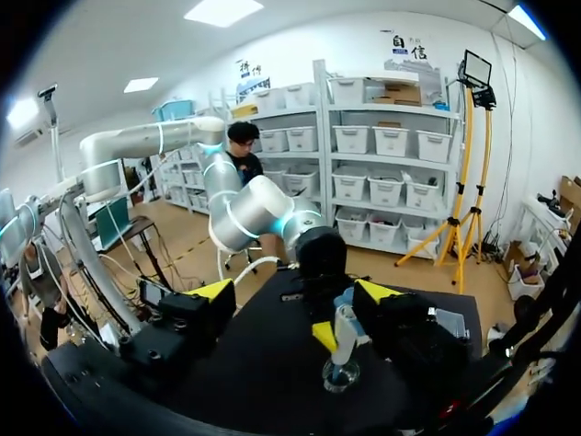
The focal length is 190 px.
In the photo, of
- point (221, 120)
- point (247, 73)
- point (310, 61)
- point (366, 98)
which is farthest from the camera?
point (247, 73)

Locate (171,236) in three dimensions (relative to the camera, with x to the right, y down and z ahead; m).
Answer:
(-1.762, 0.288, 2.480)

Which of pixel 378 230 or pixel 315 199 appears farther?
pixel 315 199

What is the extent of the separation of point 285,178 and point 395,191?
1012 millimetres

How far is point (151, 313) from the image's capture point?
955 mm

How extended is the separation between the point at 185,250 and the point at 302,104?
2.103 meters

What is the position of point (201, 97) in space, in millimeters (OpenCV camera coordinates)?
(-1540, -2057, 2604)

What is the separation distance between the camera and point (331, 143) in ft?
5.080

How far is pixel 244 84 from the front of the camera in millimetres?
2157

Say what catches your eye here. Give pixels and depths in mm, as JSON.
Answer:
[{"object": "pipette", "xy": [344, 331], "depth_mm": 168}]

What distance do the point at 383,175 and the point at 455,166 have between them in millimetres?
677

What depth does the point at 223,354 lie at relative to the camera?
365 mm

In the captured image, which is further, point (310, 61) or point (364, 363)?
point (310, 61)

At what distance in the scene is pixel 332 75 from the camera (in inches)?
57.86

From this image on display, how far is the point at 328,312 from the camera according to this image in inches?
8.77

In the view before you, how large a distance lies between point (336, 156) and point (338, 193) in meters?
0.333

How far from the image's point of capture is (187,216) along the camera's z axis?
308.6 centimetres

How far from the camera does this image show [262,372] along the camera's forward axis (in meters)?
0.324
